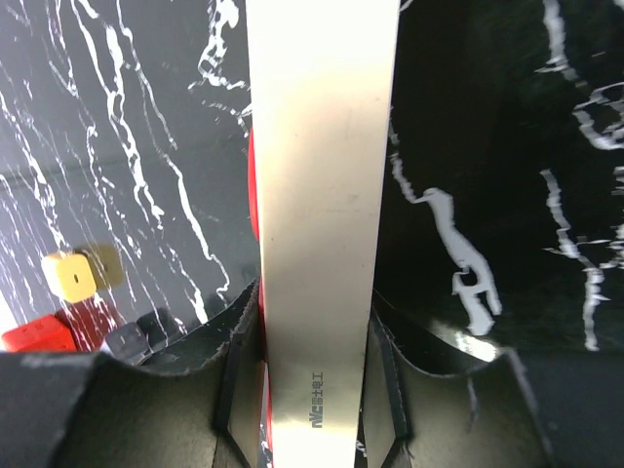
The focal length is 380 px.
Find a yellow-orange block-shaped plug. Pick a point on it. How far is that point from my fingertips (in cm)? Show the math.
Where the fingertips would meet: at (311, 288), depth ≈ 14.9 cm
Yellow-orange block-shaped plug: at (68, 273), depth ≈ 34.5 cm
Forward = object depth - fingertip depth = 34.5 - 14.9 = 19.6 cm
Right of the fingertips ≈ -22.4 cm
Down from the fingertips ≈ 1.3 cm
Distance = sqrt(forward^2 + right^2 + down^2) = sqrt(19.6^2 + (-22.4)^2 + 1.3^2) = 29.8 cm
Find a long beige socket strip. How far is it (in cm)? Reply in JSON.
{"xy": [322, 54], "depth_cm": 6.6}
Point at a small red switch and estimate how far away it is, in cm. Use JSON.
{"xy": [44, 333], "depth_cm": 47.2}
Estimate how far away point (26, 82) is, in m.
0.310
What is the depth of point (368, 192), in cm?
7.9
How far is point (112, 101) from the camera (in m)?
0.233
